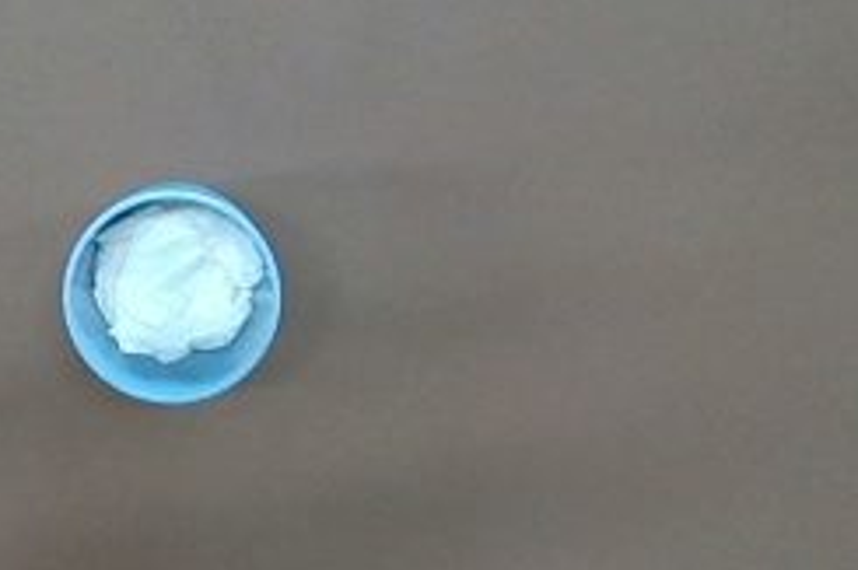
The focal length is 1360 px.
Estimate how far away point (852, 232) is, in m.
0.60
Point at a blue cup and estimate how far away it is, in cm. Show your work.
Pixel: (194, 379)
Endpoints: (96, 218), (249, 371)
Size in pixels = √((249 - 96)² + (371 - 218)²) = 216 px
Physical size ≈ 8.6 cm
Distance from the camera = focal length × physical size / size in pixels = 1360 × 8.6 / 216 = 54.1 cm
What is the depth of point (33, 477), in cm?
61.4
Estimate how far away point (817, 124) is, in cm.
58.9
